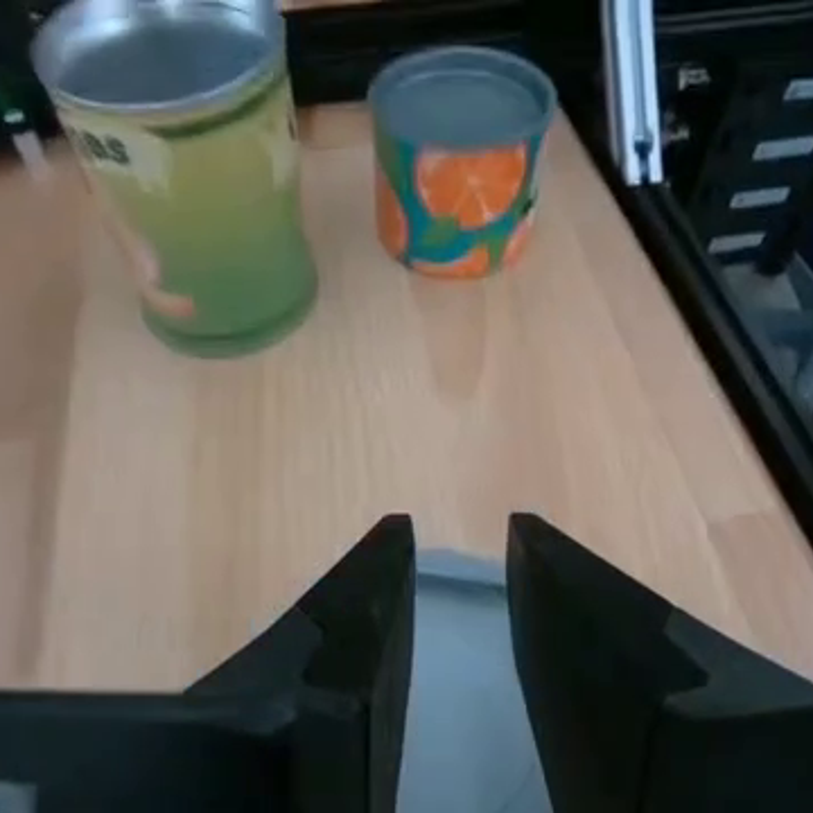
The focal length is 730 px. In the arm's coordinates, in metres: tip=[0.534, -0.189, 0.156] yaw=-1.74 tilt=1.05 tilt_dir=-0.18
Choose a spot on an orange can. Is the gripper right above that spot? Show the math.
Orange can: at (464, 159)
Where the gripper would land: (417, 788)
Error right in the picture ≈ 0.015 m
Error up in the picture ≈ 0.161 m
Picture right, in the arm's axes = (cos(yaw), sin(yaw)) = (cos(-1.74), sin(-1.74)) = (-0.168, -0.986)
Picture up, in the arm's axes = (-sin(yaw), cos(yaw)) = (0.986, -0.168)
Move = error right · picture right + error up · picture up = 0.015 · (-0.168, -0.986) + 0.161 · (0.986, -0.168) = (0.156, -0.042) m
New position = tip + move = (0.534, -0.189) + (0.156, -0.042) = (0.690, -0.231) m
Distance to move = √(0.156² + (-0.042)²) = 0.162 m
Lined up (within 0.02 m)? 0.162 ≥ 0.02, so no
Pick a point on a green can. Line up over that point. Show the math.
Green can: at (190, 181)
Where the gripper would land: (417, 788)
Error right in the picture ≈ -0.064 m
Error up in the picture ≈ 0.122 m
Picture right, in the arm's axes = (cos(yaw), sin(yaw)) = (cos(-1.74), sin(-1.74)) = (-0.168, -0.986)
Picture up, in the arm's axes = (-sin(yaw), cos(yaw)) = (0.986, -0.168)
Move = error right · picture right + error up · picture up = -0.064 · (-0.168, -0.986) + 0.122 · (0.986, -0.168) = (0.131, 0.043) m
New position = tip + move = (0.534, -0.189) + (0.131, 0.043) = (0.665, -0.146) m
Distance to move = √(0.131² + 0.043²) = 0.138 m
Already lined up (within 0.02 m)? 0.138 ≥ 0.02, so no
